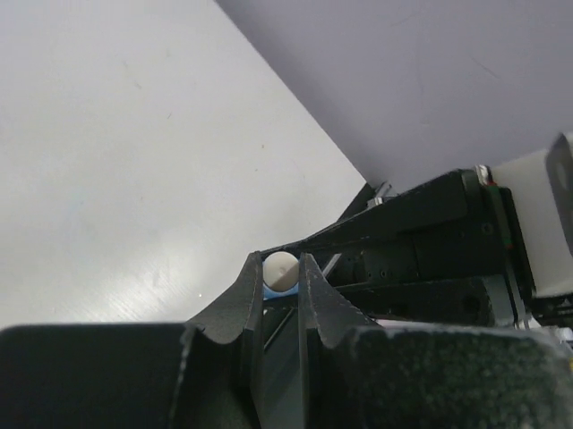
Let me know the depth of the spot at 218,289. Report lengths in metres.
0.535

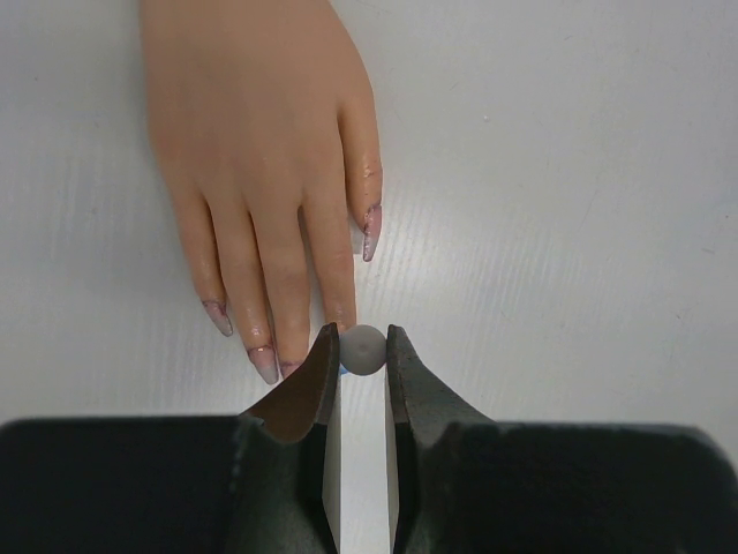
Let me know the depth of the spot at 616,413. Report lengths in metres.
0.275

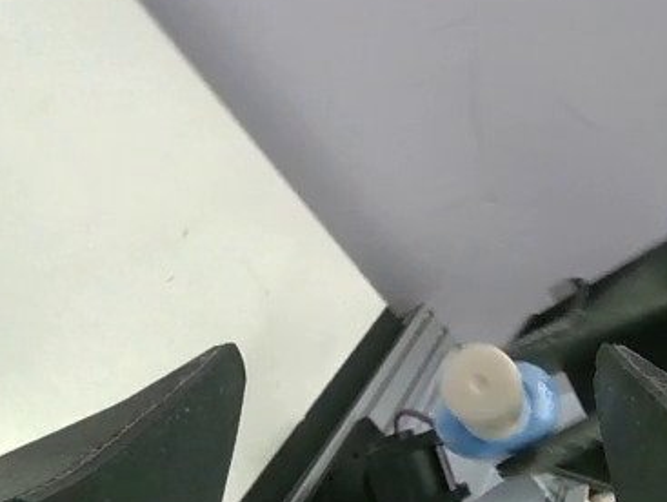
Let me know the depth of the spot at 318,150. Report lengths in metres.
0.859

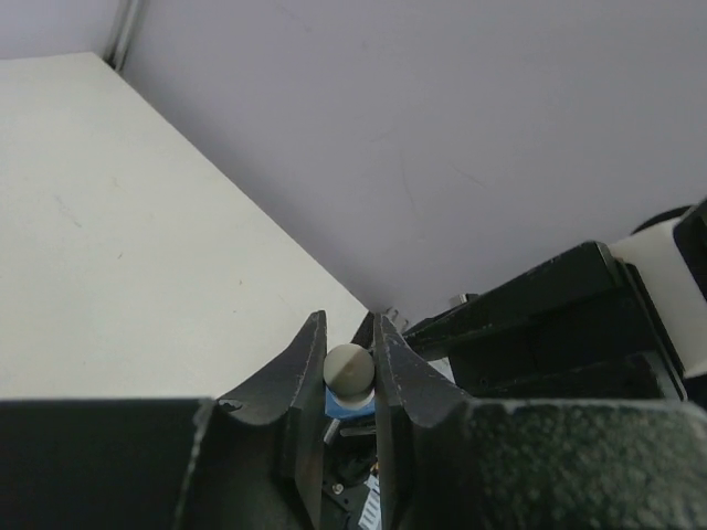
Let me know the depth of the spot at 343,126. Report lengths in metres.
0.731

